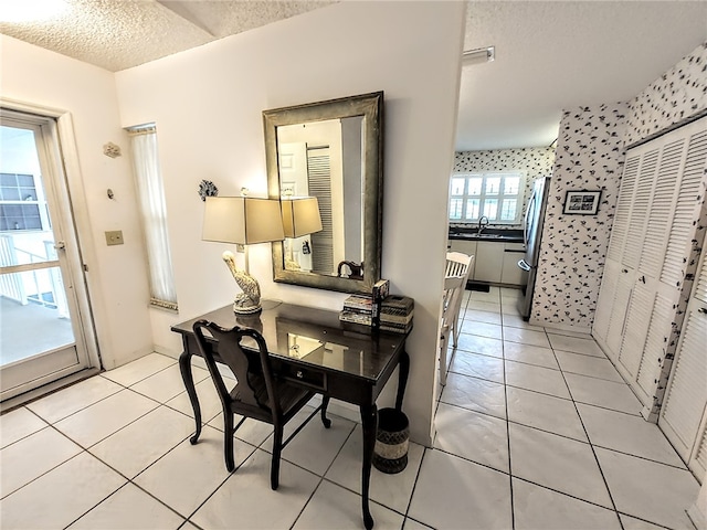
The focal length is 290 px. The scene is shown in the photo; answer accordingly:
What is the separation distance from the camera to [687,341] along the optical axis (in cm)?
174

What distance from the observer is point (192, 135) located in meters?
2.12

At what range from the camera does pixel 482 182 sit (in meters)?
5.65

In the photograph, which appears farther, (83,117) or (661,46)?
(83,117)

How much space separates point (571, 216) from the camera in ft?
10.3

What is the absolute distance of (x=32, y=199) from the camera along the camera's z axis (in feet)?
7.14

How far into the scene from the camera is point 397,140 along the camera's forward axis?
1.50 metres

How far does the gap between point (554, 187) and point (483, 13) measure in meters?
2.25

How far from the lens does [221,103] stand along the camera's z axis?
6.42ft

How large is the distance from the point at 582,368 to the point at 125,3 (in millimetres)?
4119

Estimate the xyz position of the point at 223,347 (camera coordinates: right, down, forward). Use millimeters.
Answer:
(-608, 386, 1363)

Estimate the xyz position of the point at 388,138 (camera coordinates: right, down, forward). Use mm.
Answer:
(182, -661, 1520)

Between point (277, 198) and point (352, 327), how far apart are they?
928 millimetres

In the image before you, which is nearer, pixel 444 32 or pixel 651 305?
pixel 444 32

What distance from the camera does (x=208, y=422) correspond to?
195cm

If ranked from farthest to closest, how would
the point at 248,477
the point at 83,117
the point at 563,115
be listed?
the point at 563,115 → the point at 83,117 → the point at 248,477

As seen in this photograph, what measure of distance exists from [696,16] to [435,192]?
67.7 inches

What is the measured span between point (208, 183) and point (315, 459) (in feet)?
6.43

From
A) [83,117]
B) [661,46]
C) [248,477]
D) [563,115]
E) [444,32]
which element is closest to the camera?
[444,32]

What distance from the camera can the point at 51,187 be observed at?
224 cm

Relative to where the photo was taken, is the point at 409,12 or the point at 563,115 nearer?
the point at 409,12

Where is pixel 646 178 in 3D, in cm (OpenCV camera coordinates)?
(243, -72, 241)

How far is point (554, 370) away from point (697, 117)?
205cm
